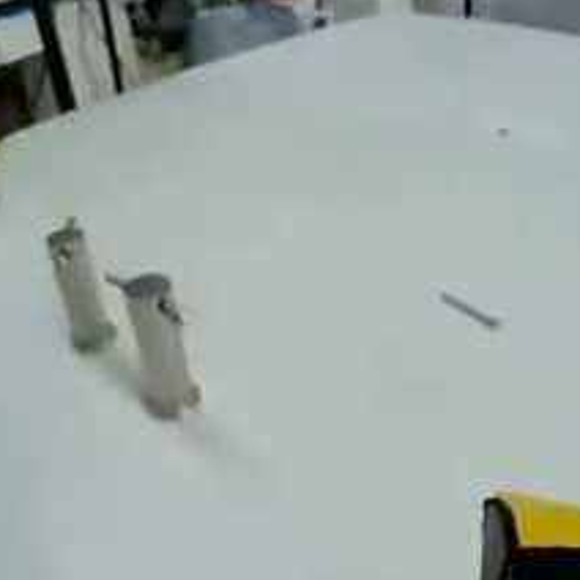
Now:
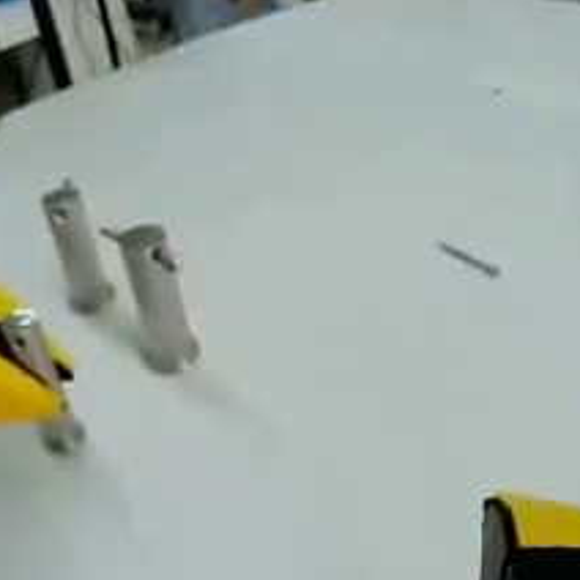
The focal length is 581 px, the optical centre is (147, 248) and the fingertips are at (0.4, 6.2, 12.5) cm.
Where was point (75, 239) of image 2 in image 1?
[78, 280]
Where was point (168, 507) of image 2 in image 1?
[166, 548]
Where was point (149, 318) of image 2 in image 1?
[151, 365]
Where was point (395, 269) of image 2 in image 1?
[395, 317]
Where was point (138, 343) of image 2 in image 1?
[138, 387]
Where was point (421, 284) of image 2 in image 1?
[421, 333]
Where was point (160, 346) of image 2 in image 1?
[161, 392]
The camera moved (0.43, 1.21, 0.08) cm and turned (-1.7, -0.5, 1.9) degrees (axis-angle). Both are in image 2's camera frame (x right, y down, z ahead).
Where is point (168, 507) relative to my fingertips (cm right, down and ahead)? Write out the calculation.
Same point in image 1: (166, 548)
Lens distortion: too large to triangulate
Depth ≈ 19.3 cm
Right of the camera ≈ 0.7 cm
Down from the camera ≈ 9.3 cm
Offset = (right, down, depth) − fingertips = (0.7, 9.3, 19.3) − (0.4, 6.2, 12.5) = (0.3, 3.1, 6.8) cm
Between the fingers? no
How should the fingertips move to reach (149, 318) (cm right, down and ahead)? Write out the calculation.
Same point in image 1: (151, 365)
Lens distortion: small
Without the rotation = (151, 365) rotated by (1.7, 0.5, -1.9) degrees = (160, 347)
Shift in y = 347 − 318 = 29 px
Pixels from centre = 347 − 248 = 99 px
Depth = (focal length × move down − pixels from centre × move ahead) / shift = (581 × 1.21 − 99 × 0.08) / 29 = (703.01 − 7.92) / 29 = 695.09 / 29 = 24.0 cm
Right of the camera = (x − centre x) × depth / focal length = (149 − 147) × 24.0 / 581 = 0.1 cm
Down from the camera = (y − centre y) × depth / focal length = (318 − 248) × 24.0 / 581 = 2.9 cm
Offset = (right, down, depth) − fingertips = (0.1, 2.9, 24.0) − (0.4, 6.2, 12.5) = (-0.3, -3.3, 11.5) cm
Between the fingers? no
